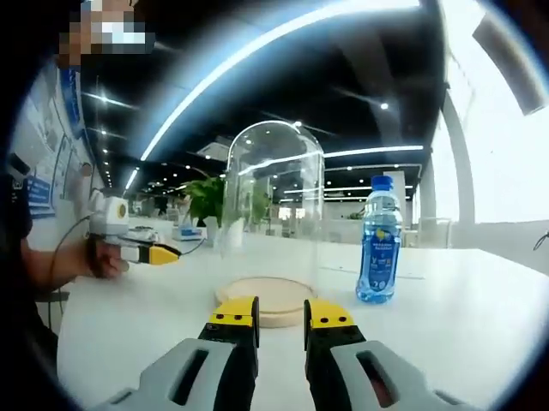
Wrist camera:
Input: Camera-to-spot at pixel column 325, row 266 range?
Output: approx. 20.1 in
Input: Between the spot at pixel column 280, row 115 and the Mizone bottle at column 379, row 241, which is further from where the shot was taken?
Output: the spot at pixel column 280, row 115
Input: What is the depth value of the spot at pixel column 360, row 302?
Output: approx. 9.7 in
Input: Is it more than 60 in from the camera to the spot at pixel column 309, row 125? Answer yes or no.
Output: yes
